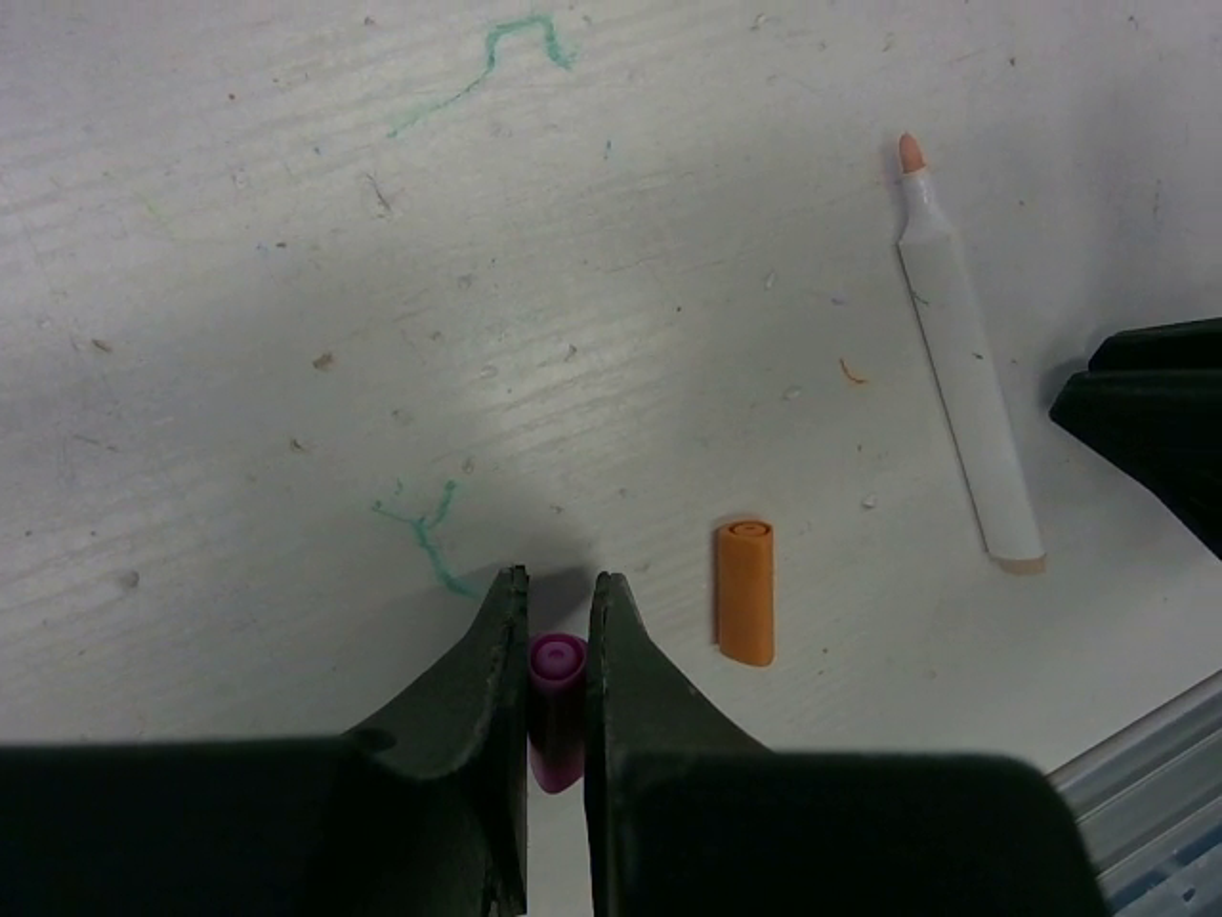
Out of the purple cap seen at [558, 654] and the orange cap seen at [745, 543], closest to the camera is the purple cap.
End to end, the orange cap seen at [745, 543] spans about 3 cm.
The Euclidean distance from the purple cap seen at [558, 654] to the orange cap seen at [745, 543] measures 5 cm.
